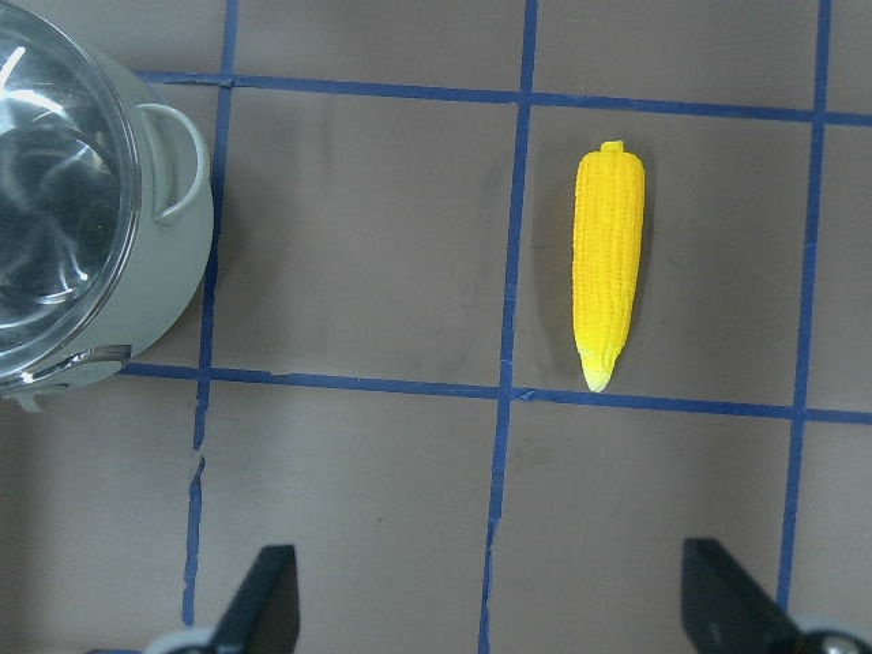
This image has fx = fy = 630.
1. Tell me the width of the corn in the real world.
Approximately 48 millimeters.
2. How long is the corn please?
190 millimeters or so.
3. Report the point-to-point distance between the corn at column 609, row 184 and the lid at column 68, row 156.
Around 405 millimeters.
